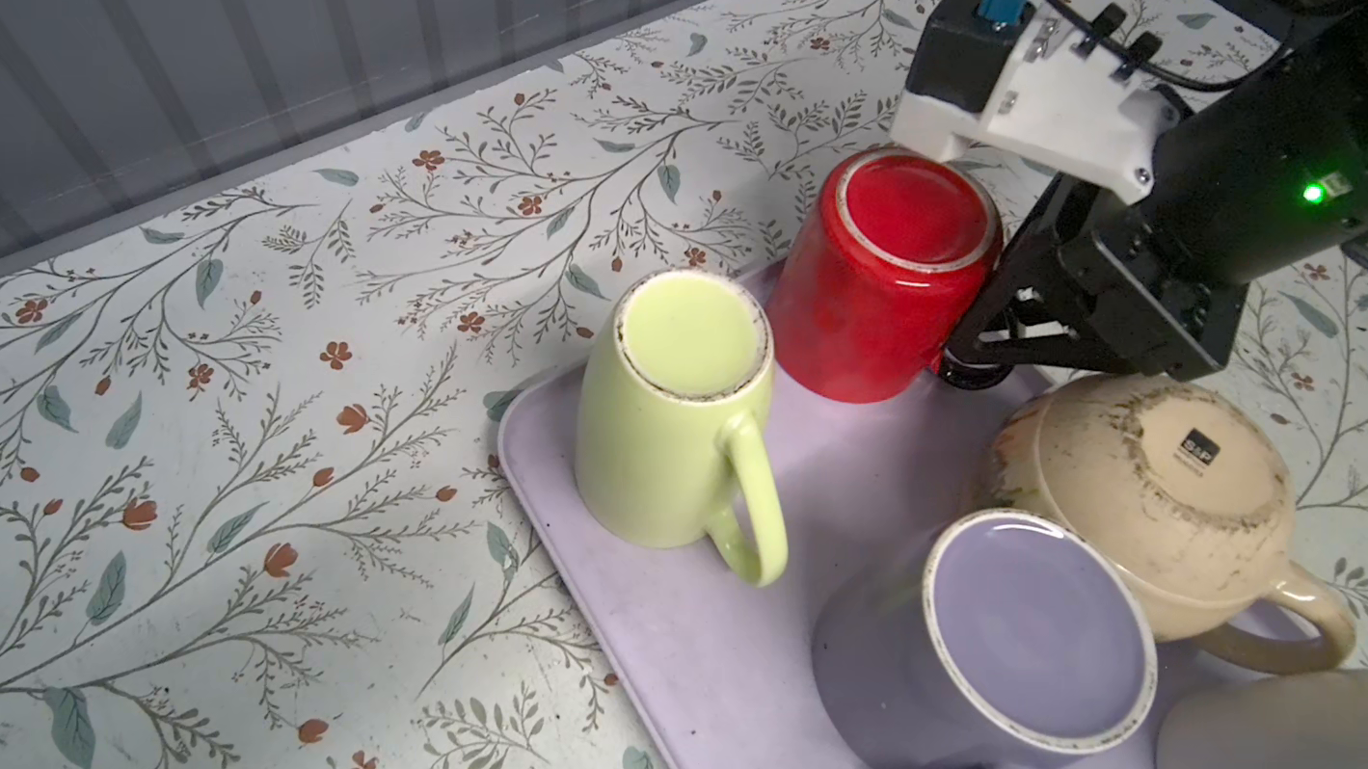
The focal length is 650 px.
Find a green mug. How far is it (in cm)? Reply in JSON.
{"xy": [679, 368], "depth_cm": 22.9}
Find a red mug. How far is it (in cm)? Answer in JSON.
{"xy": [898, 244], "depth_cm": 28.0}
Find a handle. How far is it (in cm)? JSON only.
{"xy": [1302, 594], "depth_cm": 23.5}
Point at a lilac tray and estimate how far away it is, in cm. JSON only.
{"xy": [705, 642], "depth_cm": 28.8}
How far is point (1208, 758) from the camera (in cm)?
25.0
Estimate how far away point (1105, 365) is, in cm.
25.7
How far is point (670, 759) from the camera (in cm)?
26.1
